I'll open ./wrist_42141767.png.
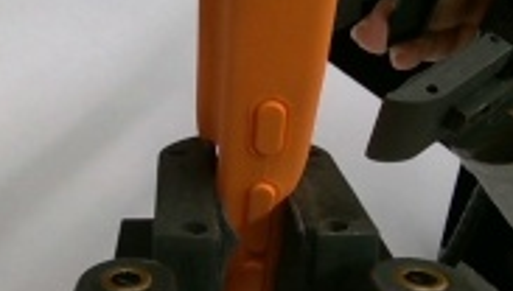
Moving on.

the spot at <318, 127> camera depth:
45.9 centimeters
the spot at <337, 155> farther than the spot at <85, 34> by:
6.0 centimeters
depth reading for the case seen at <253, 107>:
8.8 centimeters
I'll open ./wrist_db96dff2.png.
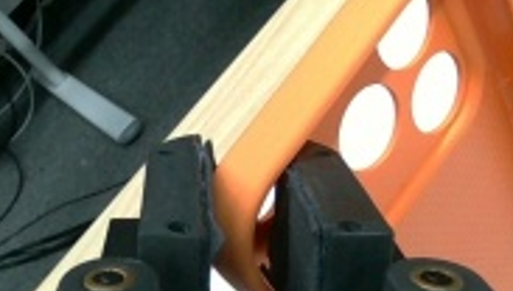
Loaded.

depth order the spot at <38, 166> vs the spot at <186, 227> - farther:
the spot at <38, 166>
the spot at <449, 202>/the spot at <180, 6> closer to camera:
the spot at <449, 202>
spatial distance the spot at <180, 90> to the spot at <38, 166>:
42.0 centimeters
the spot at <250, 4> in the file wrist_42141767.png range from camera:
8.0 centimeters
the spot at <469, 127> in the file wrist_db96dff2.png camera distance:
13.1 centimeters
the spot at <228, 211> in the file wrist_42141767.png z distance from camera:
9.7 centimeters
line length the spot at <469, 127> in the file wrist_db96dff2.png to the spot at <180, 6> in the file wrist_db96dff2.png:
155.7 centimeters
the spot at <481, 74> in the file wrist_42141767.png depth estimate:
16.5 centimeters
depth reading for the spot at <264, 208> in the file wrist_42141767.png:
9.6 centimeters
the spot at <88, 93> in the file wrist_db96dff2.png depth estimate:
151.7 centimeters
